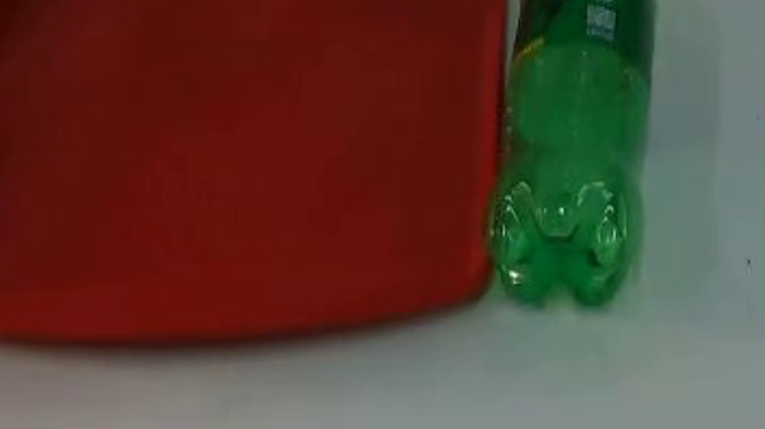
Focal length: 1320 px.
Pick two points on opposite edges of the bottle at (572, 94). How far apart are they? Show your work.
Actual size ~ 5.7 cm
Opposite edges: (508, 90), (648, 99)
Apparent size = sqrt((648 - 508)**2 + (99 - 90)**2) = 140 px
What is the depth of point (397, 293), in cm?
50.4
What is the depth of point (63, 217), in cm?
56.2
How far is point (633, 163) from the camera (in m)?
0.512
